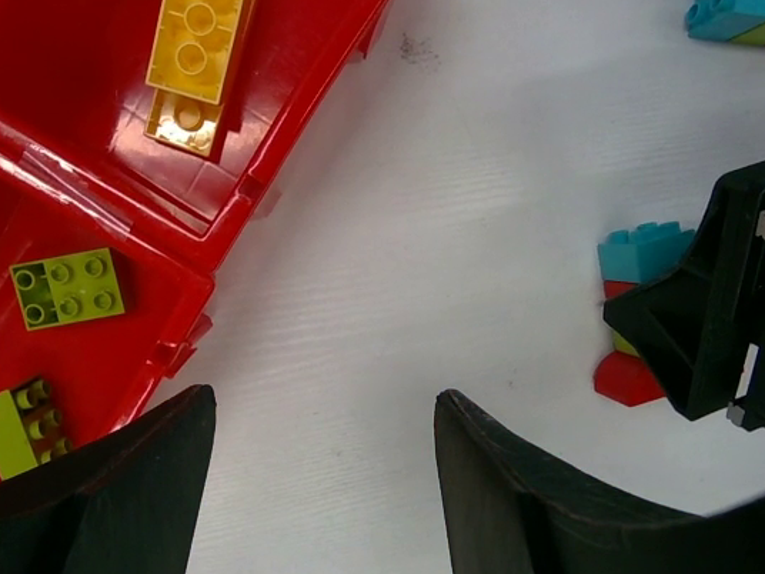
If the yellow lego at (199, 13) gets towed away from the middle of the image, which side goes first, left or right?
Answer: Left
If the yellow lego at (199, 13) were slid straight up to the top edge of the photo, would it still be in the right half?
Answer: No
To drag the red tray at (24, 159) away from the centre of the photo, which way should it be pulled, right or left?
Answer: Left
Cropping away the upper part of the picture bit by bit, which of the square lime brick at (66, 290) or the yellow lego at (199, 13) is the last to remain?
Answer: The square lime brick
